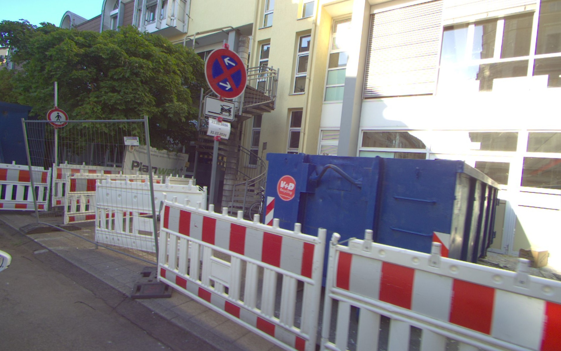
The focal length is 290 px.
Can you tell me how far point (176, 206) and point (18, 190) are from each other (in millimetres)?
6976

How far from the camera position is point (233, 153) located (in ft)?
31.2

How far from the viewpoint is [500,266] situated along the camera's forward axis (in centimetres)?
657

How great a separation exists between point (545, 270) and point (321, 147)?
7329 millimetres

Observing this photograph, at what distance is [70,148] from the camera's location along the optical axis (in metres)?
12.1

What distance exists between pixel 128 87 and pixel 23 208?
11.5ft

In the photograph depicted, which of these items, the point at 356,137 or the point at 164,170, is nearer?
the point at 164,170

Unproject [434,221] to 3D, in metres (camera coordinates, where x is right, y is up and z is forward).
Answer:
(1.48, -0.36, 2.78)

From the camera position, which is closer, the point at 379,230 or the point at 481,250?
the point at 379,230

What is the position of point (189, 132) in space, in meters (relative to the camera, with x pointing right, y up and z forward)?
(-3.25, 1.73, 10.13)

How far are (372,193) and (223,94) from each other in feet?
6.98

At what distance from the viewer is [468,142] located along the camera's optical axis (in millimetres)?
10487

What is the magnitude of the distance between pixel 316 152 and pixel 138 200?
7995 mm

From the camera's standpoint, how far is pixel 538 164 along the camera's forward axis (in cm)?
1380

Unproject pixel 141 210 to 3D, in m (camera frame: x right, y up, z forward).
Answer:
(-2.10, -0.39, 4.30)

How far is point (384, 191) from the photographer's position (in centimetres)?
310

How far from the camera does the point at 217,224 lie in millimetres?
7966

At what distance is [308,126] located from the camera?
10625 mm

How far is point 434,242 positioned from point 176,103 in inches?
287

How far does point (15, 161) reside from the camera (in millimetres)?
7777

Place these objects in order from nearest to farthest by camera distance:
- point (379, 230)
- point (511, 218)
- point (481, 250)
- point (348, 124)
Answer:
point (379, 230), point (481, 250), point (511, 218), point (348, 124)

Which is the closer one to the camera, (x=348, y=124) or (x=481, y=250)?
(x=481, y=250)

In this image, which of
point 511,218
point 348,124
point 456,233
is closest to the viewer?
point 456,233
